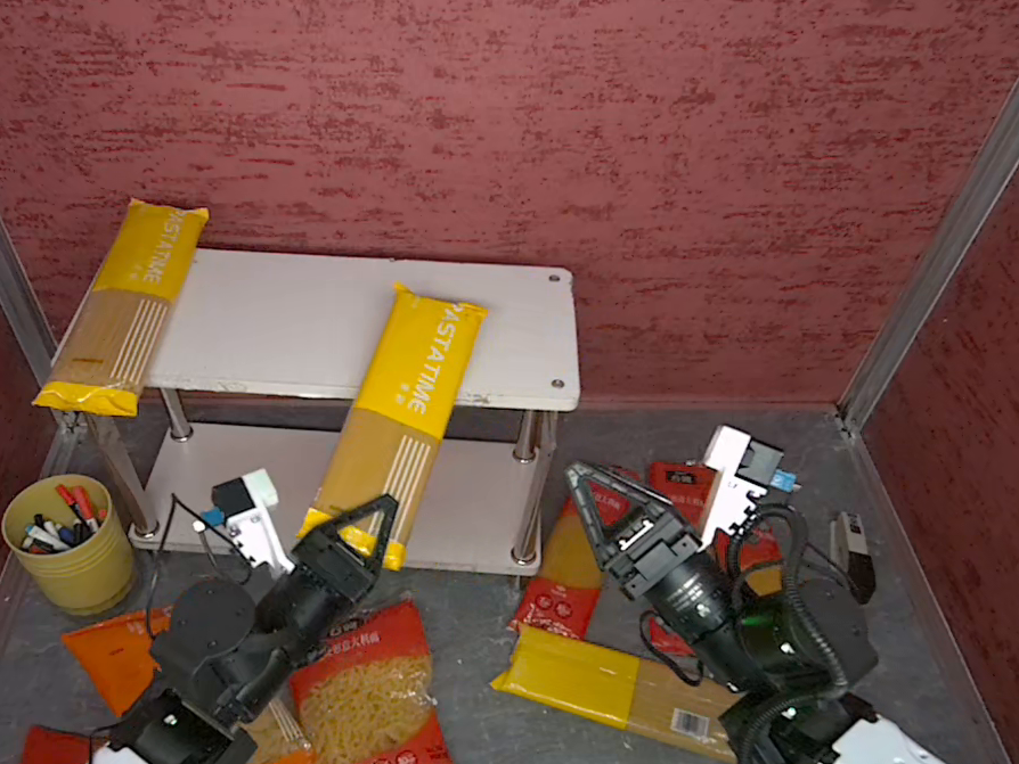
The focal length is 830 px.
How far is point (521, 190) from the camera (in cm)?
98.6
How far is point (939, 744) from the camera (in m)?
0.920
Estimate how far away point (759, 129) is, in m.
0.934
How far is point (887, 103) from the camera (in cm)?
91.4
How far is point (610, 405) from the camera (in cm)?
125.5
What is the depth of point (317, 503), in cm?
68.0
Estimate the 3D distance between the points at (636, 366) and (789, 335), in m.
0.212
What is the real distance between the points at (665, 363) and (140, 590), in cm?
78.9
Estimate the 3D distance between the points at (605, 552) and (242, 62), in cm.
65.8
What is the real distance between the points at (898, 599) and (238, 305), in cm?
87.4
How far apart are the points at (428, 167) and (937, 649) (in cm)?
85.1
